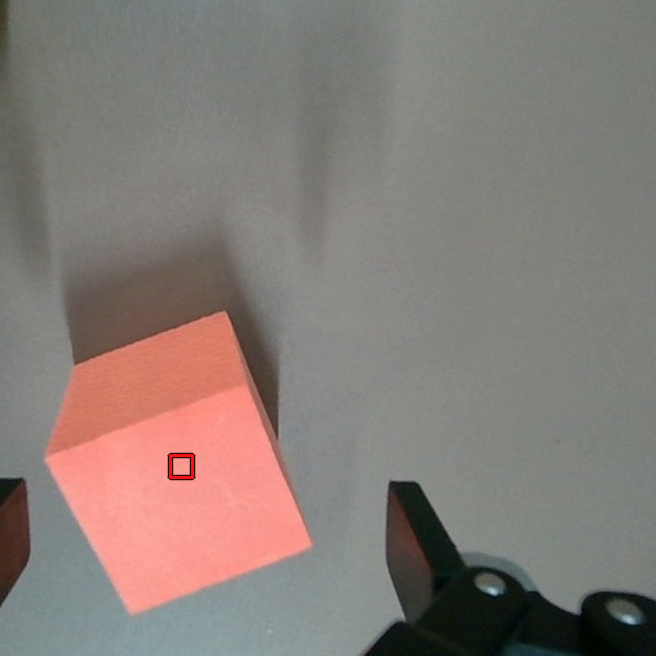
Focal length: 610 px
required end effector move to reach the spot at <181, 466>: 0.8 centimeters to the left, 1.0 centimeters up, 0.9 centimeters forward
